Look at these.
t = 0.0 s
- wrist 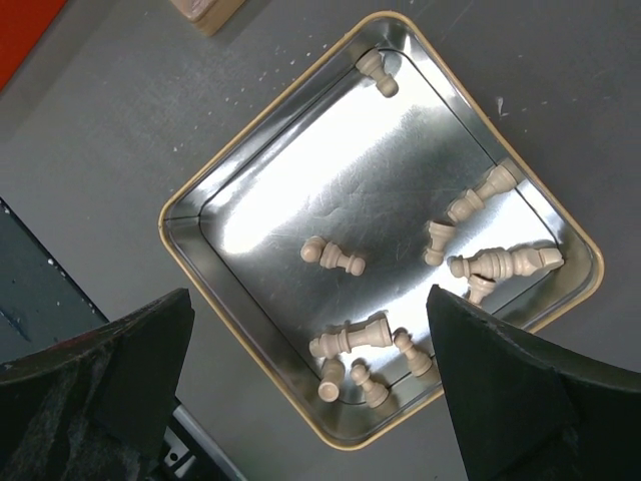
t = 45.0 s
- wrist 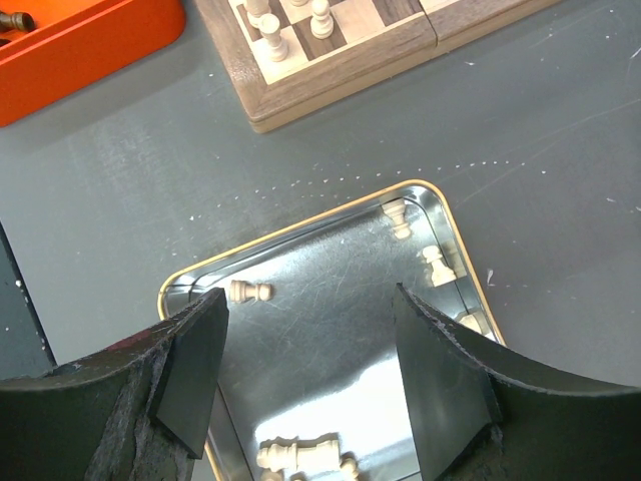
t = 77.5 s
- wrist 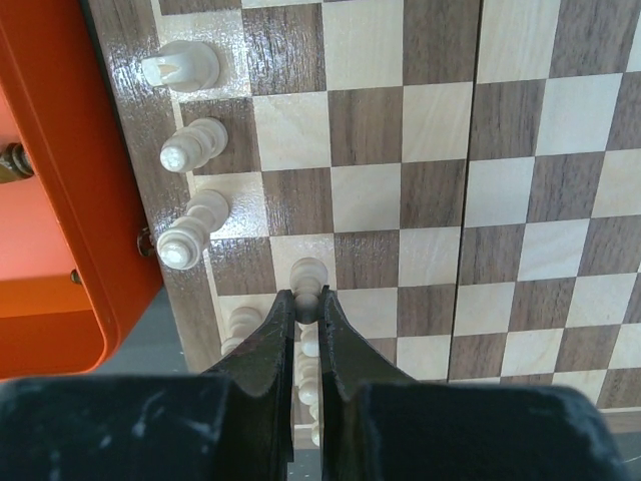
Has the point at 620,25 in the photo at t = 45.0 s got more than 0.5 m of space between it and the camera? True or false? False.
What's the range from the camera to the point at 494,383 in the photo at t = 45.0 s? Around 0.068 m.
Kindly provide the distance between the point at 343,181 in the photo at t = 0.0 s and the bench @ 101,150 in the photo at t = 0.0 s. Around 0.183 m.
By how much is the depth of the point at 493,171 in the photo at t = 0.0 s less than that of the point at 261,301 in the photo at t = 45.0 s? 0.044 m.
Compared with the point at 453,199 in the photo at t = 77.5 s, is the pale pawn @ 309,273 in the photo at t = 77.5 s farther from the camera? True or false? False.
